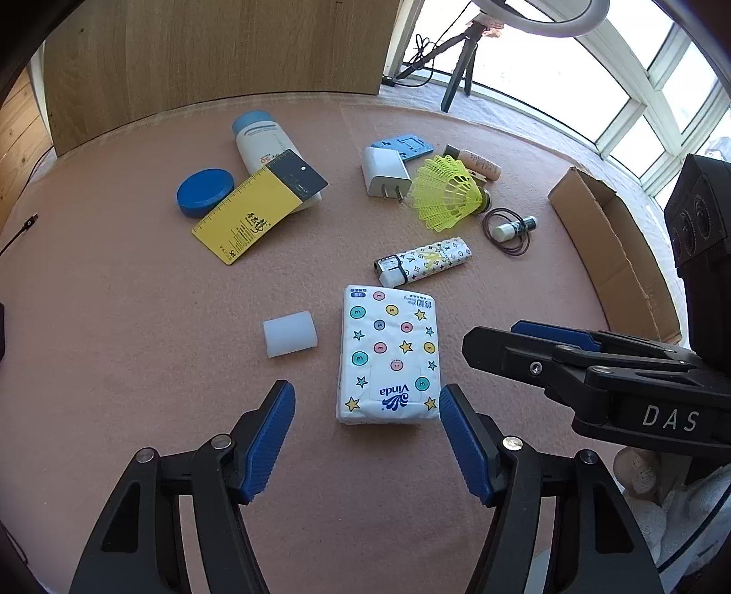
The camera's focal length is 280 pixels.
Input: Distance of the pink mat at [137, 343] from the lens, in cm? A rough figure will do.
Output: 14
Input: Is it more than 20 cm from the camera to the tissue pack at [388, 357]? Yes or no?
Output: no
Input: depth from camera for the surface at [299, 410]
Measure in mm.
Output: 149
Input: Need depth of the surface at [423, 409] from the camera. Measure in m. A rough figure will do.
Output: 0.14
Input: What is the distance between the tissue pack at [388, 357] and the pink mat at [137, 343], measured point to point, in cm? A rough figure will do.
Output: 16
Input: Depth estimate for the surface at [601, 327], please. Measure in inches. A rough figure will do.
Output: 9
